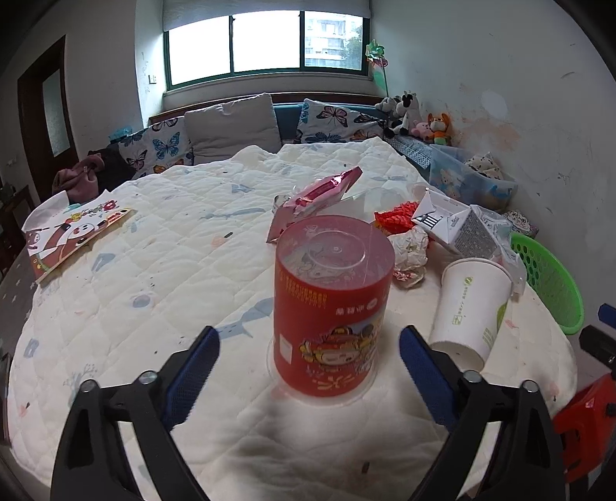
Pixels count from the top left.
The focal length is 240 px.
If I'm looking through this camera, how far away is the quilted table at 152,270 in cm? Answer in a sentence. The estimated depth of the quilted table at 152,270 from the camera is 25.8cm.
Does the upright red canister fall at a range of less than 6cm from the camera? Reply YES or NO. NO
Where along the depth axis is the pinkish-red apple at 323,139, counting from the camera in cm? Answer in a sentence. I can't answer that: there isn't a pinkish-red apple in the photo.
